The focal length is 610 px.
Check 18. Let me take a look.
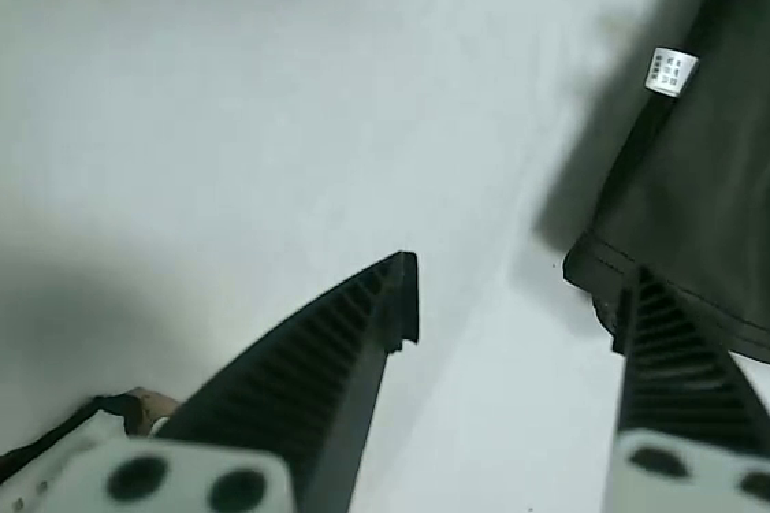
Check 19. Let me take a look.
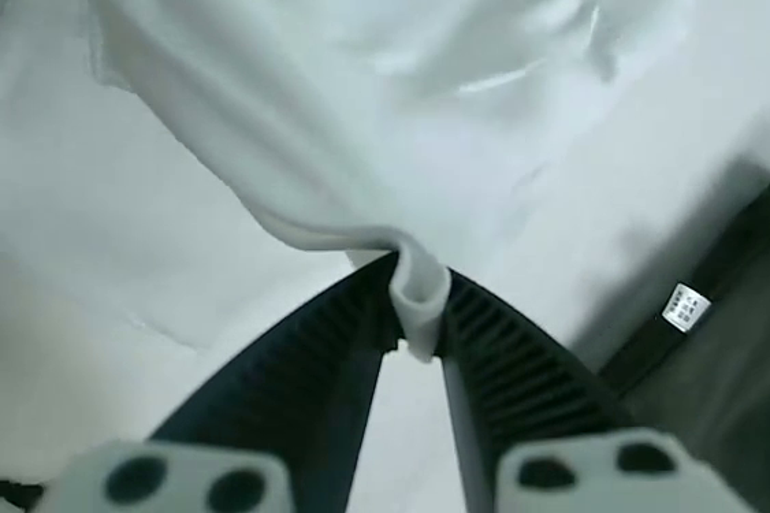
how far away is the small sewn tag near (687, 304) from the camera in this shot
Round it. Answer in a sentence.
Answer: The distance from the camera to the small sewn tag near (687, 304) is 22 centimeters.
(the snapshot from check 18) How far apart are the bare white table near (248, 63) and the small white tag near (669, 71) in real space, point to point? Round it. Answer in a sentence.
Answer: From the bare white table near (248, 63) to the small white tag near (669, 71) it is 15 centimeters.
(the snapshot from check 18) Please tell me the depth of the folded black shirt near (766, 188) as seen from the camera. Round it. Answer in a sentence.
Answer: The folded black shirt near (766, 188) has a depth from the camera of 24 centimeters.
